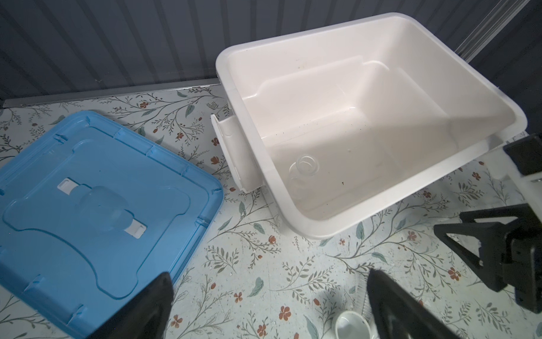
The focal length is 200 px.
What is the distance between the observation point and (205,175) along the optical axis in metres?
0.34

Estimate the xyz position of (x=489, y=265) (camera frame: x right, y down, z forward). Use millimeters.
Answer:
(230, 94, 212)

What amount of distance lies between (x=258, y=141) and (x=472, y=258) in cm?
27.8

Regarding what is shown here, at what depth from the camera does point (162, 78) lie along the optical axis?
46.4 centimetres

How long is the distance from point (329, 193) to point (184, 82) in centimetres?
39.5

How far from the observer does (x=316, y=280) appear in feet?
0.99

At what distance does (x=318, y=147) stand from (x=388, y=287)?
33.8cm

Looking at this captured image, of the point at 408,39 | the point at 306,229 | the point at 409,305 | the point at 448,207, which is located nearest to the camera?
the point at 409,305

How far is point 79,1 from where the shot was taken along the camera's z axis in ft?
1.05

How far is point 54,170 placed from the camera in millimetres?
333

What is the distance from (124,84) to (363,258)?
592mm

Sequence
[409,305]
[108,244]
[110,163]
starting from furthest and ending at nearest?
1. [110,163]
2. [108,244]
3. [409,305]

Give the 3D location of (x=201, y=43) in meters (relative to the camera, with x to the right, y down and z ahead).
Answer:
(-0.148, -0.249, 0.421)

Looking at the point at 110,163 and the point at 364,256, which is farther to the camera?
the point at 110,163

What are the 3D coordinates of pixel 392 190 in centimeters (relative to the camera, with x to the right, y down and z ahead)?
(11.0, 1.8, 18.3)

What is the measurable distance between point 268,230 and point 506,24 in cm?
79.8

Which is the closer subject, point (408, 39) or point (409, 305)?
point (409, 305)

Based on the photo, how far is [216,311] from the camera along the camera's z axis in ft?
0.90

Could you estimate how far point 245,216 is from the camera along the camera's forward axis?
335 mm

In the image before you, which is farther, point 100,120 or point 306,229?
point 100,120

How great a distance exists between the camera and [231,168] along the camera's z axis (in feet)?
0.65

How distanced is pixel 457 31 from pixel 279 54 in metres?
0.62

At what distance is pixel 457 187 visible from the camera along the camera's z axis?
1.285 ft
